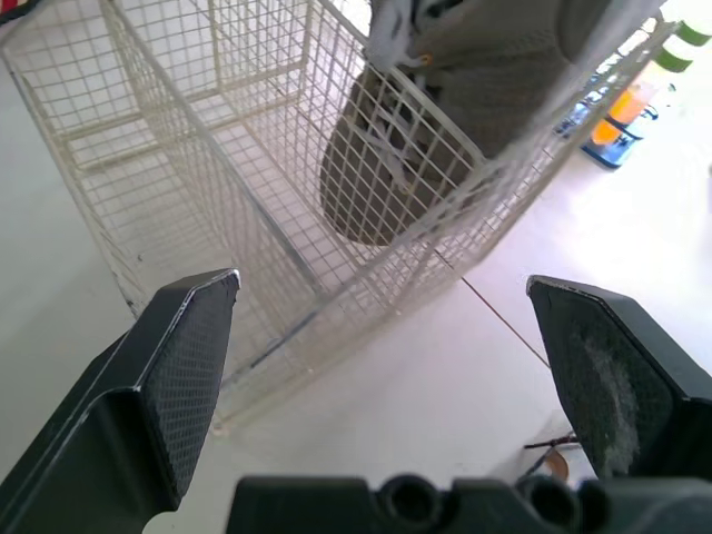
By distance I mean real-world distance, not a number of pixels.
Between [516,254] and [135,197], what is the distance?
327 mm

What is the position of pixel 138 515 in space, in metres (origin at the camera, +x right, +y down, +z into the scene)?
(-0.032, 0.037, 0.064)

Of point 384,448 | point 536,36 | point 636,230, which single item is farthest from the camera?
point 636,230

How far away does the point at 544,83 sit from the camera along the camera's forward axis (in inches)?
6.30

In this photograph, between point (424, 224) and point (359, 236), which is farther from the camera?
point (359, 236)

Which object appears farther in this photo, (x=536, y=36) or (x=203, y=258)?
(x=203, y=258)

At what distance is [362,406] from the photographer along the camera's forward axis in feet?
0.985

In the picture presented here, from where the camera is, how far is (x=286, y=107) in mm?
416

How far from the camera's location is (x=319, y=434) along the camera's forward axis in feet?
0.940

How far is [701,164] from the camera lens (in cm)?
48.4

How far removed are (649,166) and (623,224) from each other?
0.099 metres

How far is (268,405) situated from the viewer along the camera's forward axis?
29.0 cm

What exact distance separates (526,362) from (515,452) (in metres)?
0.070

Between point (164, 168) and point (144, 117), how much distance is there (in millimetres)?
57

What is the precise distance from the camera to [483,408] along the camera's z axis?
312mm

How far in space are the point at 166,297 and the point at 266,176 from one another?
12.69 inches

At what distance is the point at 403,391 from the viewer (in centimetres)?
31.0

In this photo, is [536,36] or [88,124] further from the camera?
[88,124]

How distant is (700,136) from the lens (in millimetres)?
505

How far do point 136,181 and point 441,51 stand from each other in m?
0.288

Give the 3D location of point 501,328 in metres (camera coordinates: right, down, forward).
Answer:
(0.119, 0.050, 0.348)

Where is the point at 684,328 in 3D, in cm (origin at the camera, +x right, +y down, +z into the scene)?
(29.0, 5.5, 37.3)

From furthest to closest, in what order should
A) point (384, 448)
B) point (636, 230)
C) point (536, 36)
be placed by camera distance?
point (636, 230) → point (384, 448) → point (536, 36)
